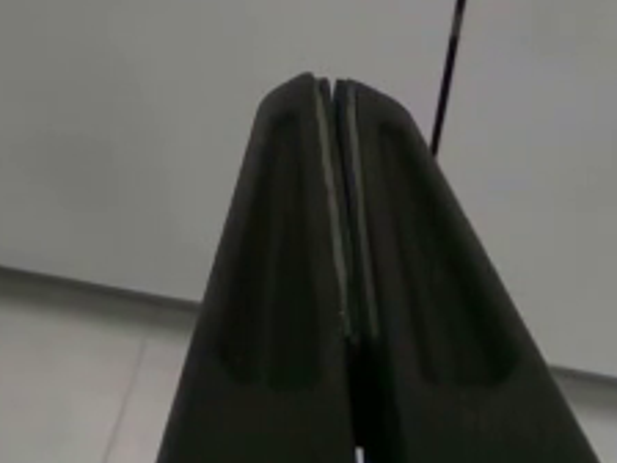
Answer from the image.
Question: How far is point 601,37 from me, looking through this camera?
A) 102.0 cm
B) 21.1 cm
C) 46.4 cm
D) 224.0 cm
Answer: C

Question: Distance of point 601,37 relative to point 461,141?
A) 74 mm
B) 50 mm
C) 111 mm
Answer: C

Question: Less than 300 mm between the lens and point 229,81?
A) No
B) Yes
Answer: A

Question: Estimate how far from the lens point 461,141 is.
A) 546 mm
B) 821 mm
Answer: A

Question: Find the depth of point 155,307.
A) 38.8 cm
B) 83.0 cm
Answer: B

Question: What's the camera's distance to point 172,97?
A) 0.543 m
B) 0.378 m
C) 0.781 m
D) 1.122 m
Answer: A

